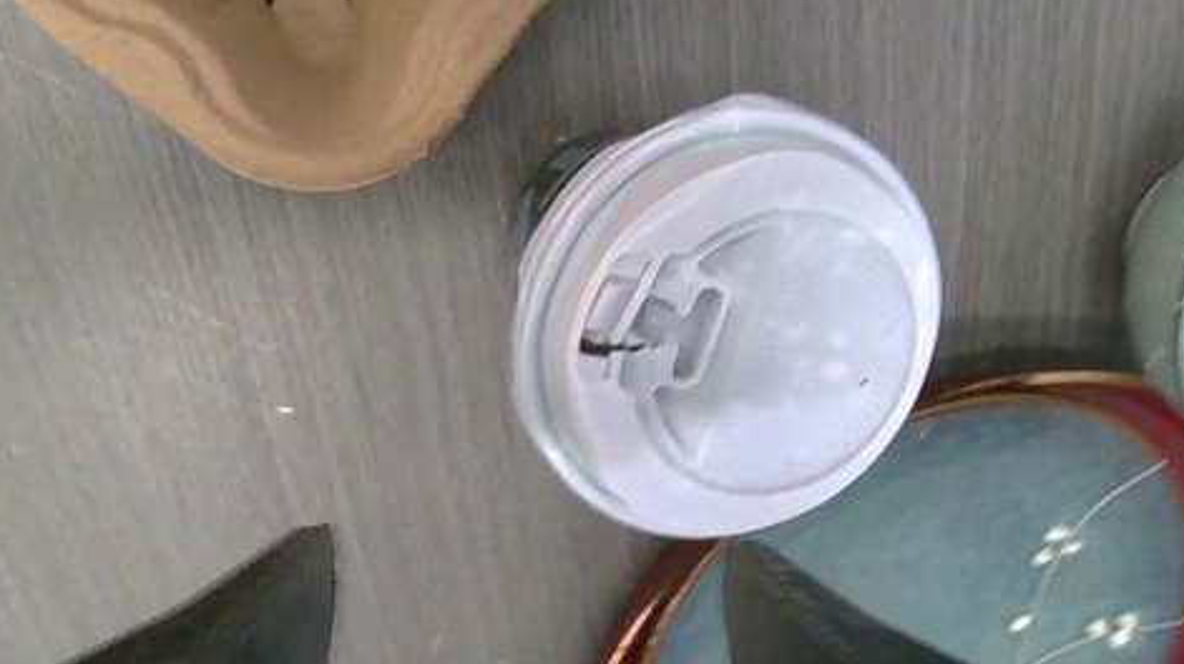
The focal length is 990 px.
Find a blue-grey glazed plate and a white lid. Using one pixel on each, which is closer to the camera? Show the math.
Blue-grey glazed plate: pixel (1016, 531), depth ≈ 33.7 cm
White lid: pixel (730, 305), depth ≈ 18.6 cm
Comparison: 18.6 < 33.7
Closer to the camera: white lid
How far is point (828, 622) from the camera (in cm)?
10.5
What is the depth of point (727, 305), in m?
0.186
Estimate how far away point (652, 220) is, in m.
0.173
